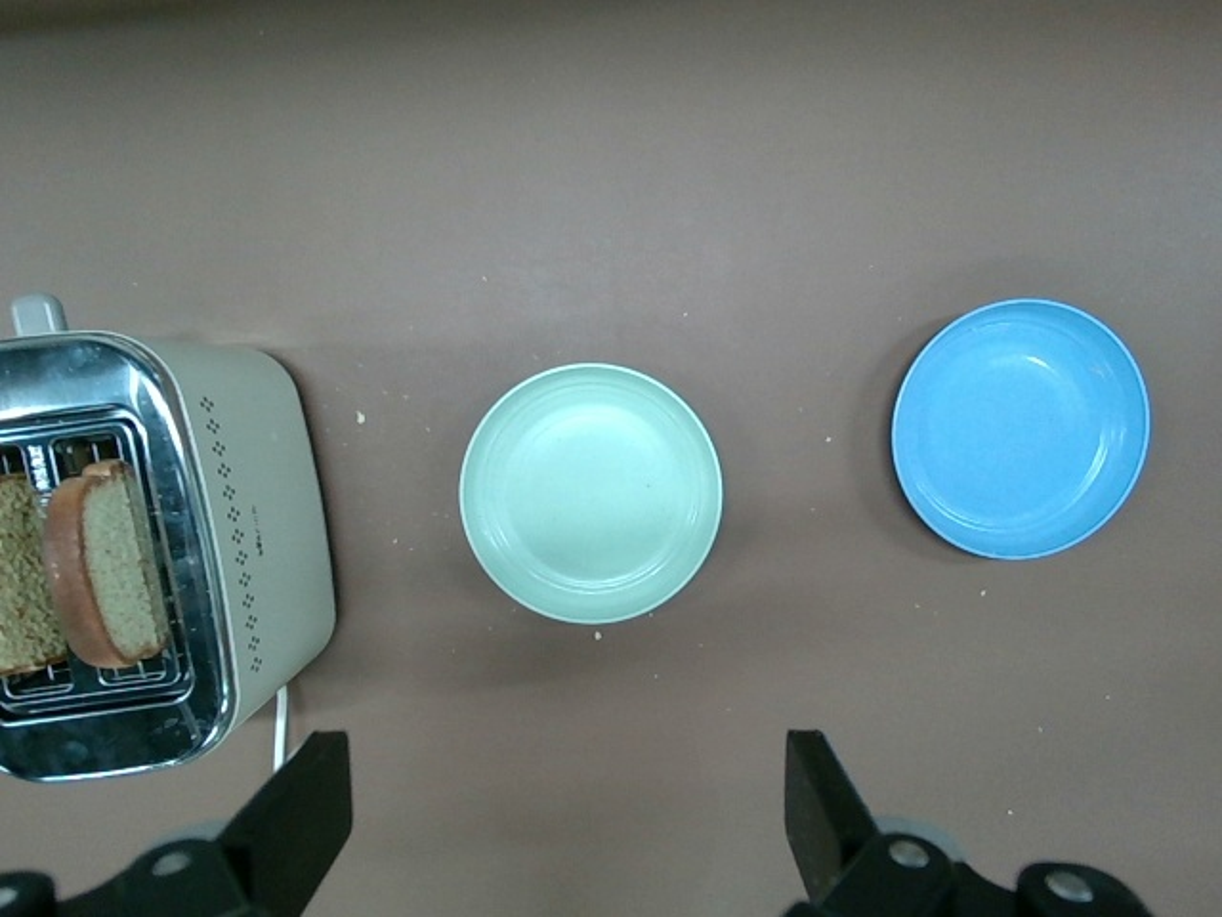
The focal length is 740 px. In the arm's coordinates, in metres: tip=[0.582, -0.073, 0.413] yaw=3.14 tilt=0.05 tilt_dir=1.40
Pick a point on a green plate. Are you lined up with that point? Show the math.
Green plate: at (592, 472)
Where the gripper would land: (608, 476)
Offset right in the image ≈ -0.012 m
Offset up in the image ≈ 0.003 m
Image right, in the arm's axes = (cos(yaw), sin(yaw)) = (cos(3.14), sin(3.14)) = (-1.000, 0.002)
Image up, in the arm's axes = (-sin(yaw), cos(yaw)) = (-0.002, -1.000)
Move = offset right · image right + offset up · image up = -0.012 · (-1.000, 0.002) + 0.003 · (-0.002, -1.000) = (0.012, -0.003) m
Goal = tip + move = (0.582, -0.073) + (0.012, -0.003) = (0.594, -0.076) m
Length of the move = √(0.012² + (-0.003)²) = 0.012 m
Lined up (within 0.02 m)? 0.012 < 0.02, so yes
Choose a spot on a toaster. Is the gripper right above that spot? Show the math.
Toaster: at (205, 419)
Where the gripper would land: (608, 476)
Offset right in the image ≈ -0.229 m
Offset up in the image ≈ 0.060 m
Image right, in the arm's axes = (cos(yaw), sin(yaw)) = (cos(3.14), sin(3.14)) = (-1.000, 0.002)
Image up, in the arm's axes = (-sin(yaw), cos(yaw)) = (-0.002, -1.000)
Move = offset right · image right + offset up · image up = -0.229 · (-1.000, 0.002) + 0.060 · (-0.002, -1.000) = (0.229, -0.060) m
Goal = tip + move = (0.582, -0.073) + (0.229, -0.060) = (0.811, -0.133) m
Length of the move = √(0.229² + (-0.060)²) = 0.237 m
Lined up (within 0.02 m)? 0.237 ≥ 0.02, so no
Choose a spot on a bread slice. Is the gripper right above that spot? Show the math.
Bread slice: at (100, 558)
Where the gripper would land: (608, 476)
Offset right in the image ≈ -0.252 m
Offset up in the image ≈ -0.005 m
Image right, in the arm's axes = (cos(yaw), sin(yaw)) = (cos(3.14), sin(3.14)) = (-1.000, 0.002)
Image up, in the arm's axes = (-sin(yaw), cos(yaw)) = (-0.002, -1.000)
Move = offset right · image right + offset up · image up = -0.252 · (-1.000, 0.002) + (-0.005) · (-0.002, -1.000) = (0.252, 0.004) m
Goal = tip + move = (0.582, -0.073) + (0.252, 0.004) = (0.834, -0.069) m
Length of the move = √(0.252² + 0.004²) = 0.252 m
Lined up (within 0.02 m)? 0.252 ≥ 0.02, so no
